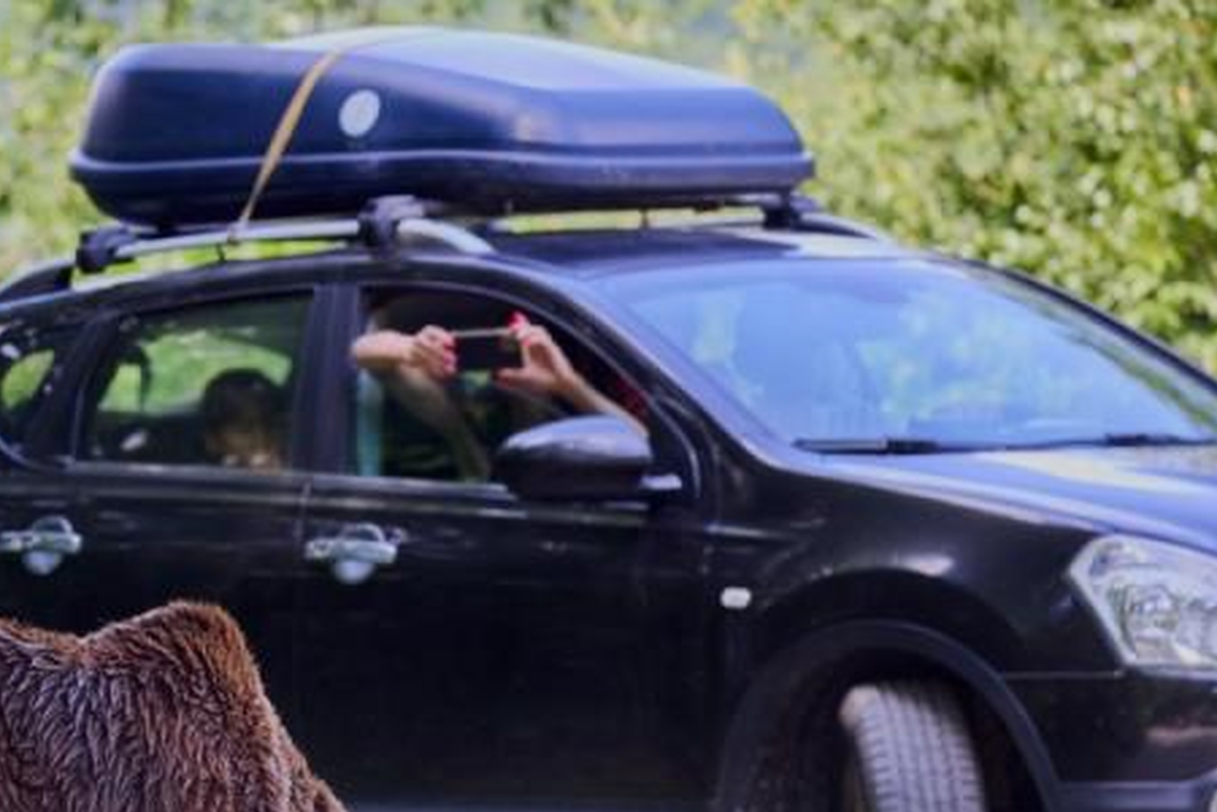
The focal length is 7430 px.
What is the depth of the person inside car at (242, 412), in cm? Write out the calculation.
Endpoints: (242, 368), (242, 468)
Physical size ~ 26.8 cm
Size in the image = 468 - 368 = 100 px
Distance = focal length * physical size / size in the image = 7430 * 26.8 / 100 = 1991.2 cm
